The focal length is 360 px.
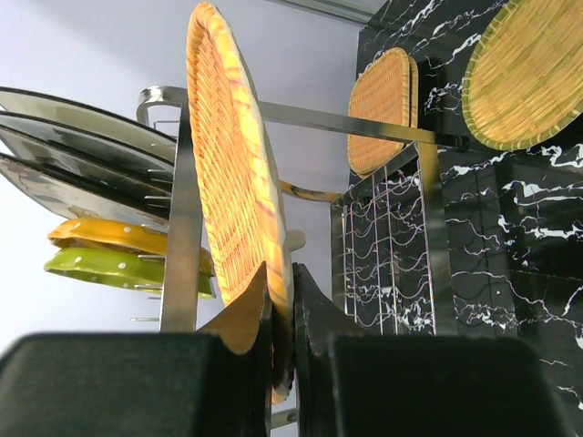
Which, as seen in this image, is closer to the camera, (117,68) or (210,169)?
(210,169)

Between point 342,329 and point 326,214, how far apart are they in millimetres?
719

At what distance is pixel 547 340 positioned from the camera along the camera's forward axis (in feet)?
1.147

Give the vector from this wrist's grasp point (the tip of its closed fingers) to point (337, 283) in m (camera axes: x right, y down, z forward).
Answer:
(0.088, 0.099, 0.535)

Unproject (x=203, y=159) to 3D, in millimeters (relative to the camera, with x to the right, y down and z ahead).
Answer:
(-59, -41, 236)

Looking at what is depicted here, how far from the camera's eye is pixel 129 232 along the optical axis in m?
0.352

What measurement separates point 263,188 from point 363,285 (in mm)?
635

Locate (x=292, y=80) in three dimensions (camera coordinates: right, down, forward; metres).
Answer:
(0.000, -0.311, 0.780)

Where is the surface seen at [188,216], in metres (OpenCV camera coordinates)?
(-0.102, -0.006, 0.345)

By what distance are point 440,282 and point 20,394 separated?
42.8 cm

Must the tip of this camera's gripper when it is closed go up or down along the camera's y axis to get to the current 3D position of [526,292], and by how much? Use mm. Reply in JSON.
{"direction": "down", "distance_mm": 56}

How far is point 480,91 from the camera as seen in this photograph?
17.21 inches

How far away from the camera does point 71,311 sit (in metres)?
0.640

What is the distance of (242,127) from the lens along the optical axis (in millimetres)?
97

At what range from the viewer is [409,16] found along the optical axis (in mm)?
630

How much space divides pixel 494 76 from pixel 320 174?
41.8 centimetres

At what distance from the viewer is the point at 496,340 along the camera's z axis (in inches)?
1.33

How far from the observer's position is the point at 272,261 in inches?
3.82

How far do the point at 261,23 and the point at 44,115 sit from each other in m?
0.557

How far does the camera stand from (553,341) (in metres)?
0.345

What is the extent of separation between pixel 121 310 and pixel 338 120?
0.531m

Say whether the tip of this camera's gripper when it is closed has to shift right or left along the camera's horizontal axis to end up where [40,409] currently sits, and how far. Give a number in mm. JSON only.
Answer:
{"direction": "left", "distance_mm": 19}

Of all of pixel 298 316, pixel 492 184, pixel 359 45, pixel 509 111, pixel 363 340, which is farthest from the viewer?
pixel 359 45

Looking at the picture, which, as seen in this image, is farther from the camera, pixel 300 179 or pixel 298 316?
pixel 300 179

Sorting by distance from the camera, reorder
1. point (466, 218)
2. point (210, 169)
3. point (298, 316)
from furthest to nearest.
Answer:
point (466, 218) > point (210, 169) > point (298, 316)

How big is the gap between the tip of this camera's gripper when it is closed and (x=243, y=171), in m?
0.052

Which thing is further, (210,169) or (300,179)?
(300,179)
